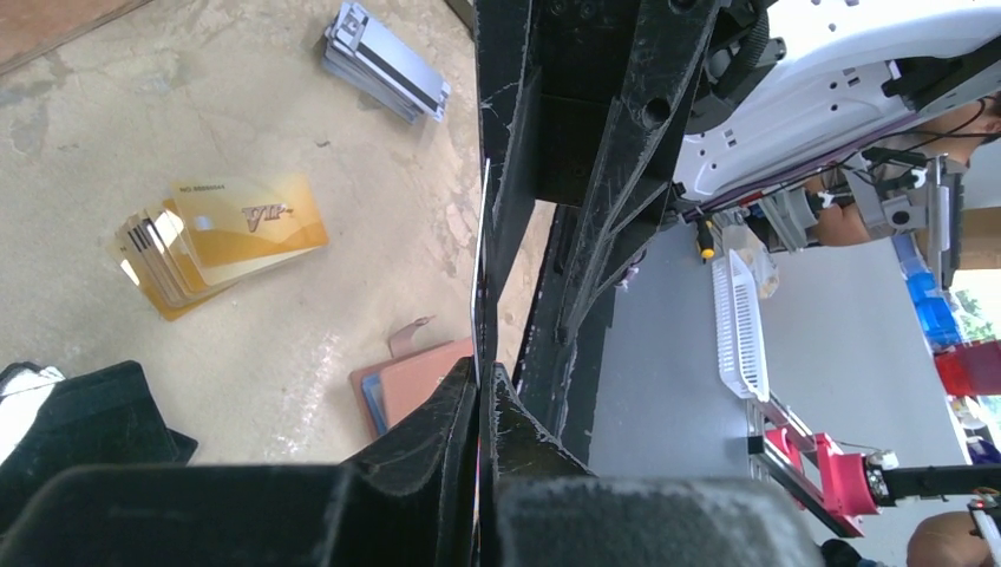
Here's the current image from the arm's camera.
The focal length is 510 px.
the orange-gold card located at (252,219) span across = 5.3 cm
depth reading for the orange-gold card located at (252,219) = 31.3 cm
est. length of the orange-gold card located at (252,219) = 8.2 cm
